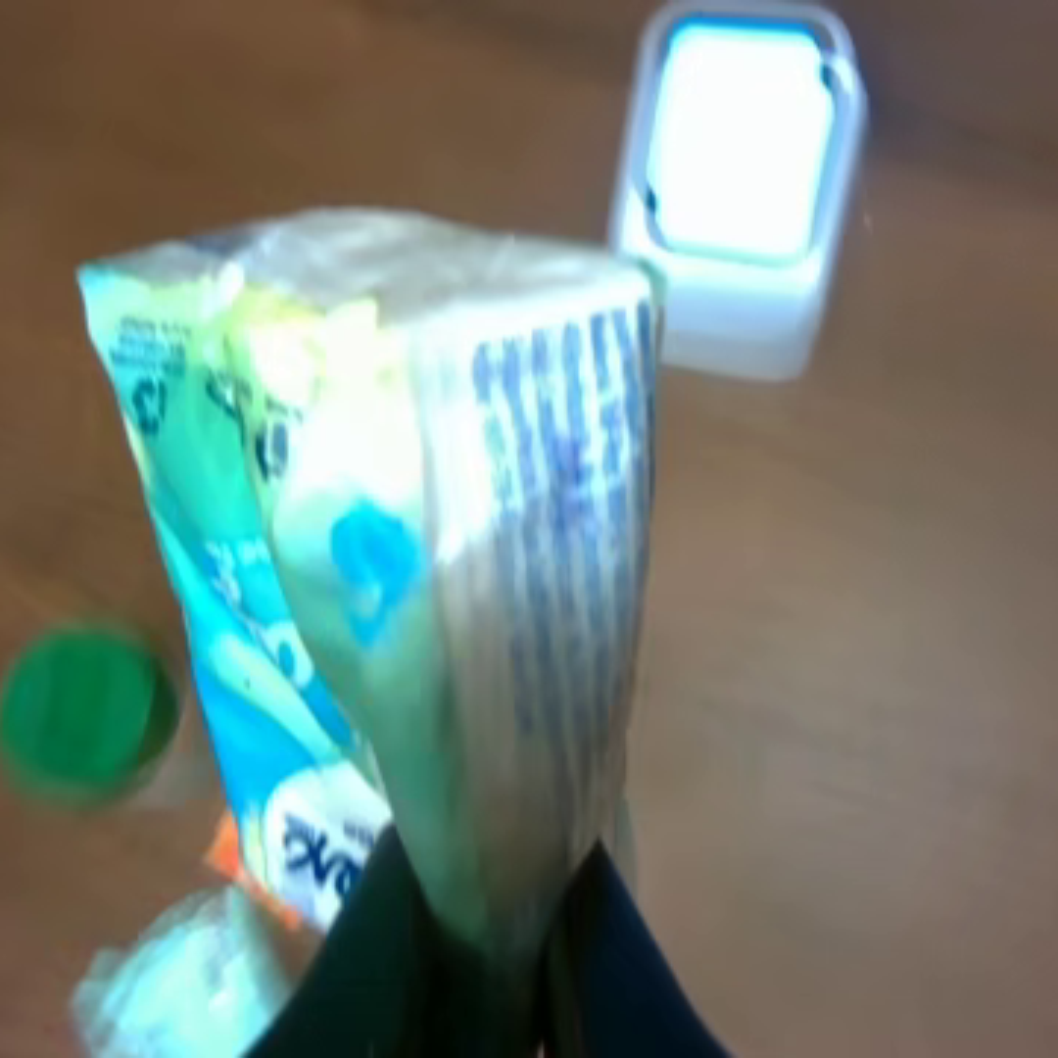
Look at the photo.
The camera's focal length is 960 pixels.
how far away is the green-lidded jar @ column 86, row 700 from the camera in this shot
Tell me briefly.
The green-lidded jar @ column 86, row 700 has a depth from the camera of 36.2 cm.

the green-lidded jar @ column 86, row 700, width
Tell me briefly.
Edge to edge, the green-lidded jar @ column 86, row 700 spans 6.8 cm.

